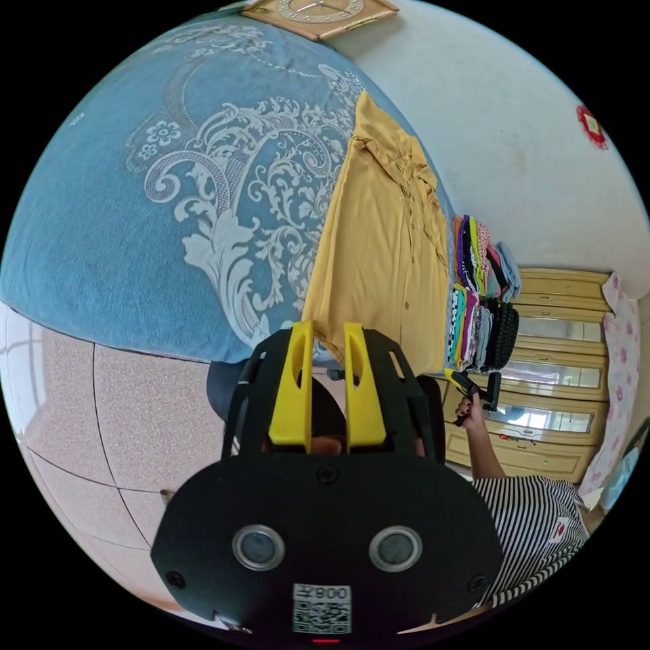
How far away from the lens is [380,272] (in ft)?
1.035

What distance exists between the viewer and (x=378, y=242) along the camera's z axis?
0.309 m

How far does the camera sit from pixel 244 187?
144 mm

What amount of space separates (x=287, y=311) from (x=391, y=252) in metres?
0.255

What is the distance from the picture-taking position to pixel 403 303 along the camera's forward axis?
385mm

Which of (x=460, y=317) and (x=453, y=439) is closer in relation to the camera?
(x=460, y=317)

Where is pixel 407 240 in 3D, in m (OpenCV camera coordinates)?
(0.182, -0.205, 0.383)

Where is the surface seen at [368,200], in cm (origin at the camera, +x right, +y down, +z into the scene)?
(7.3, -22.7, 28.5)

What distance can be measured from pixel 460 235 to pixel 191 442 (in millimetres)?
1538

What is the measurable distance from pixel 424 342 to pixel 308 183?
472mm

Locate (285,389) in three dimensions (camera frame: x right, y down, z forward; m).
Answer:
(-0.018, 0.025, 0.078)

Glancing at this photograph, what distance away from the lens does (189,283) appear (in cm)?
12.4

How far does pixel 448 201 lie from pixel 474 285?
0.500 m

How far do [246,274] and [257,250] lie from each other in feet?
0.087

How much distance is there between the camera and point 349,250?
0.260m

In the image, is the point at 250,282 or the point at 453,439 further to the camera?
the point at 453,439

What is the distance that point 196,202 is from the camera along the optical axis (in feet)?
0.385

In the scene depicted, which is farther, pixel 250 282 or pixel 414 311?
pixel 414 311

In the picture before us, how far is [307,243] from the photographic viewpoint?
0.205 meters

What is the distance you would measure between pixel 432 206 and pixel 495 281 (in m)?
0.946

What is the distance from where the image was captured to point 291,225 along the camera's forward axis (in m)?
0.189

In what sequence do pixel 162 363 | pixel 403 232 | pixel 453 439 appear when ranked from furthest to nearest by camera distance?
pixel 453 439 > pixel 162 363 > pixel 403 232

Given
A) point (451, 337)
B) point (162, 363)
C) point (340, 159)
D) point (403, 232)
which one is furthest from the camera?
point (451, 337)
